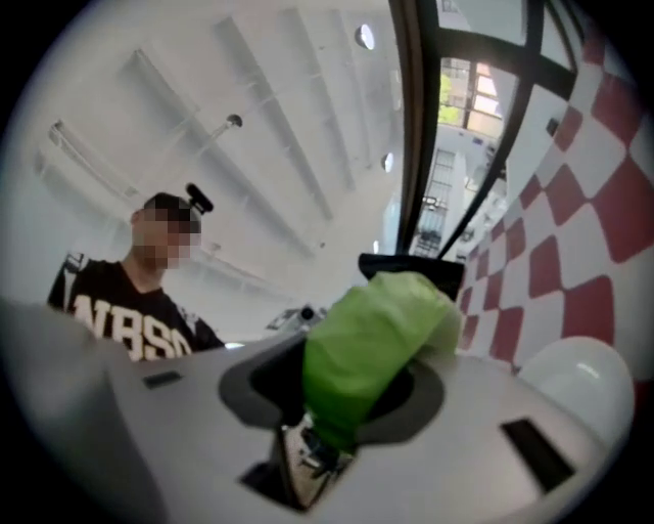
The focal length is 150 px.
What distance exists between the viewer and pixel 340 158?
4482 millimetres

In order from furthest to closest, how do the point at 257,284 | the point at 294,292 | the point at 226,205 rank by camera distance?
the point at 294,292 → the point at 257,284 → the point at 226,205

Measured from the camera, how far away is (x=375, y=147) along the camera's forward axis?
5.51 metres

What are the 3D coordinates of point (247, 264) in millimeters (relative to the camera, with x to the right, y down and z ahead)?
(-1745, 127, 3023)

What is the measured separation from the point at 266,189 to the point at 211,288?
2.10 metres

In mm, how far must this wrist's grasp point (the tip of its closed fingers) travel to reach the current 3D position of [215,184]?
2921

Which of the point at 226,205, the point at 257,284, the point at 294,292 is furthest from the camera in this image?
the point at 294,292

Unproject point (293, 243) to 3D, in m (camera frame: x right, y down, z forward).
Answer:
(-1.005, -0.424, 4.135)

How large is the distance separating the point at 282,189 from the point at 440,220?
17.352ft

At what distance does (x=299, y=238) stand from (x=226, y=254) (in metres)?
1.89

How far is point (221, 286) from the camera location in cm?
258.6

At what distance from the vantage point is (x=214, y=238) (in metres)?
2.27

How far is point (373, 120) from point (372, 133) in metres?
0.52

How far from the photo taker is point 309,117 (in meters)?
2.91

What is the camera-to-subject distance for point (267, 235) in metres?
3.30

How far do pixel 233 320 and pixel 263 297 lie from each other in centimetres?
91.7

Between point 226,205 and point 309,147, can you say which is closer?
point 226,205

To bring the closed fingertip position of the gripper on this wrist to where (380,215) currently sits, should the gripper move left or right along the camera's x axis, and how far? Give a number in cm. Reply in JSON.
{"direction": "right", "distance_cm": 176.7}

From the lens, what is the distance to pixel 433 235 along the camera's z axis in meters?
5.07

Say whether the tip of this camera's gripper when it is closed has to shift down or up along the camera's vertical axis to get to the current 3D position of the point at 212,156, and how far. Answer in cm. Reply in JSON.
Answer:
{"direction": "up", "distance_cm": 163.1}

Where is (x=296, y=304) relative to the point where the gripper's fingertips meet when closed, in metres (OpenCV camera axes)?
(-1.097, 1.451, 4.767)

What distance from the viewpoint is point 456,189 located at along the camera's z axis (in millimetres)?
4608

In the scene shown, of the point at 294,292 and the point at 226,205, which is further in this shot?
the point at 294,292

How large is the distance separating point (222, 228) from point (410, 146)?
2930 millimetres

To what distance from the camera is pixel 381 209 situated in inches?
205.96

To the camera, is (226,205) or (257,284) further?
(257,284)

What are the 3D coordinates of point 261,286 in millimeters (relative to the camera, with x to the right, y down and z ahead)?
(-1617, 640, 3384)
